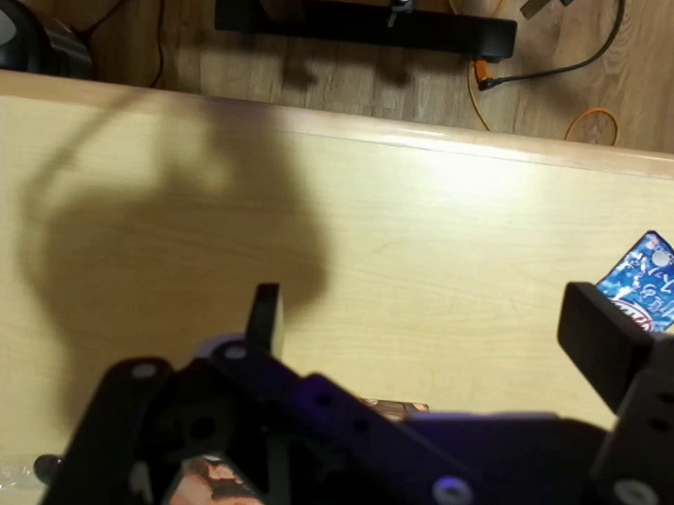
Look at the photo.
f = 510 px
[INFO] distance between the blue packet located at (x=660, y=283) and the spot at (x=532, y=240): 14 cm.
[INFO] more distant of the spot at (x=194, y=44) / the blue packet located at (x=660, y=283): The spot at (x=194, y=44).
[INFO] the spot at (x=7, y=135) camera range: 52 cm.
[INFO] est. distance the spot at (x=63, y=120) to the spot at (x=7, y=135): 6 cm.
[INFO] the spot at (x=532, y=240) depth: 52 cm.
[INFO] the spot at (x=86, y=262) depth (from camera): 53 cm.
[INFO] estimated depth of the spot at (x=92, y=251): 53 cm.
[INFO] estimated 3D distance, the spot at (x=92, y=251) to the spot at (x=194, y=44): 89 cm.
